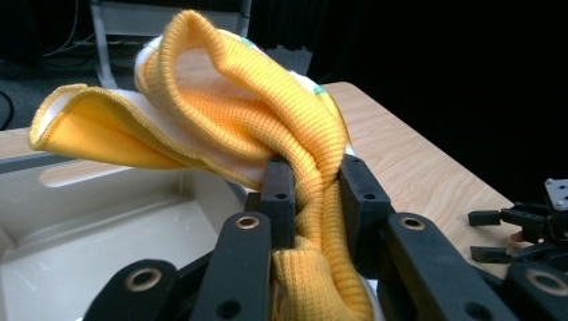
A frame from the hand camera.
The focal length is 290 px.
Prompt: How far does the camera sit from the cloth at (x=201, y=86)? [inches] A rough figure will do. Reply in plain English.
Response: About 4 in.

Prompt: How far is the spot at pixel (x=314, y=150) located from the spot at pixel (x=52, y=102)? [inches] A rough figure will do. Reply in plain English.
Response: roughly 4 in

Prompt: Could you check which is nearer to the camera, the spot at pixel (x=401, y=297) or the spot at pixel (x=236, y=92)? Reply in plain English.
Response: The spot at pixel (x=401, y=297) is closest.

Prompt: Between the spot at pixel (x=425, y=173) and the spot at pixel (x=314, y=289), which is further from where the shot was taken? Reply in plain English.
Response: My answer is the spot at pixel (x=425, y=173).

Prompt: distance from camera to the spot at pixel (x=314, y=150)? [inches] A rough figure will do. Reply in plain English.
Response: The spot at pixel (x=314, y=150) sits about 4 in away.

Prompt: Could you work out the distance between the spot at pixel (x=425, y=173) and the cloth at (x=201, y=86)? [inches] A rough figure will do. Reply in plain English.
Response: It's about 20 in.

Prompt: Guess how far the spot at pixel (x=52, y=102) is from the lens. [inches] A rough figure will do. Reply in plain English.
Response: Looks like 4 in.

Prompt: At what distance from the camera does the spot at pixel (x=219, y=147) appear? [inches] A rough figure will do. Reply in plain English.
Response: Looks like 4 in.

